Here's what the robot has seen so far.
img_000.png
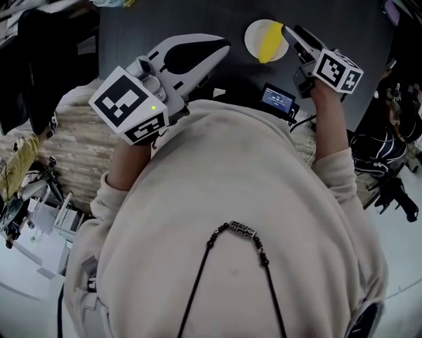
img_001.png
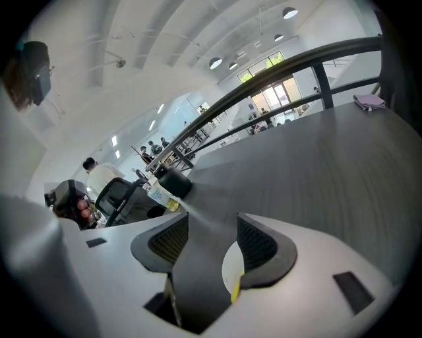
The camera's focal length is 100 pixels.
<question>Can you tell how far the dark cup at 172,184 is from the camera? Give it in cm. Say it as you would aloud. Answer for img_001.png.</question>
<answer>Fifty-four centimetres</answer>
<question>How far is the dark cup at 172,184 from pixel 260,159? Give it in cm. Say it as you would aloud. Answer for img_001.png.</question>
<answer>Forty-seven centimetres</answer>
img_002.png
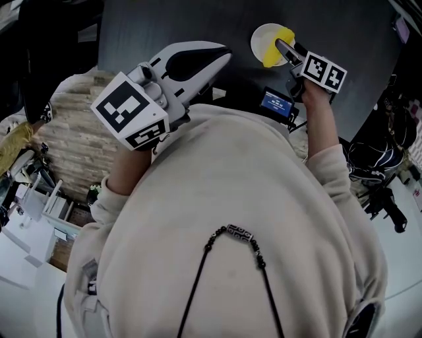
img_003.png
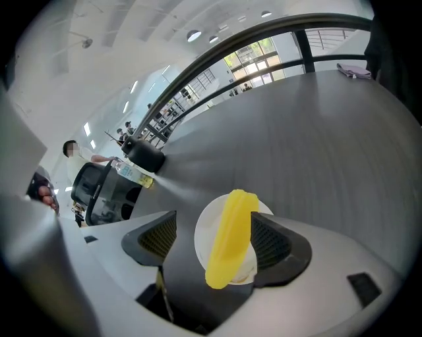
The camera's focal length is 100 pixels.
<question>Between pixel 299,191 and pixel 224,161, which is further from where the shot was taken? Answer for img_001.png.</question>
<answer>Pixel 224,161</answer>
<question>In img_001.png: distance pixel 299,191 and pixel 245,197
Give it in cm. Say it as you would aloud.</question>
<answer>Seventeen centimetres</answer>
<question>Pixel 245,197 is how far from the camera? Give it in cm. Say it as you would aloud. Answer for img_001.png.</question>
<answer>Thirty-three centimetres</answer>
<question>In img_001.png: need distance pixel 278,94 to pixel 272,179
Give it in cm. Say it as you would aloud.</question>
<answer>Seven hundred six centimetres</answer>
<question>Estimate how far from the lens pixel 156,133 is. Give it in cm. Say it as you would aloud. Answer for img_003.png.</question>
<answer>One hundred centimetres</answer>
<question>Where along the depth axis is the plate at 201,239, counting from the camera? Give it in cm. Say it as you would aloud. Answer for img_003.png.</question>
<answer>Nineteen centimetres</answer>
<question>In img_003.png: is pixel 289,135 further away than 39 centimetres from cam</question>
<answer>No</answer>
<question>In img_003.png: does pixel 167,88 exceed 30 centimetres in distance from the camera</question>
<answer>Yes</answer>
